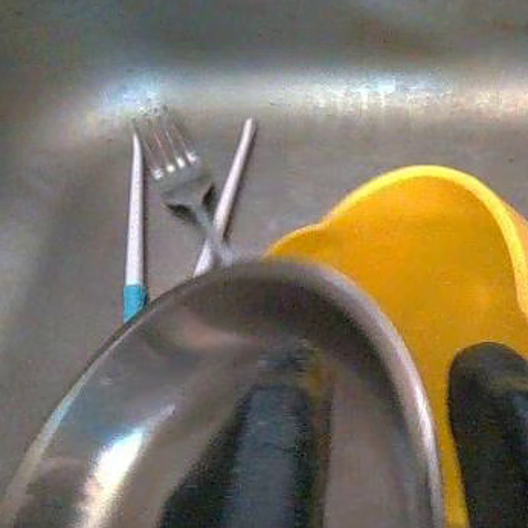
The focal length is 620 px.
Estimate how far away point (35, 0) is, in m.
0.238
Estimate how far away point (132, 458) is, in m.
0.186
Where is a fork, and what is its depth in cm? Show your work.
Location: (183, 179)
Endpoints: (162, 199), (210, 179)
Size in pixels = √((210 − 162)² + (199 − 179)²) = 52 px
Physical size ≈ 2.2 cm
Depth = focal length × physical size / size in pixels = 620 × 2.2 / 52 = 26.2 cm
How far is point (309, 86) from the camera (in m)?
0.262
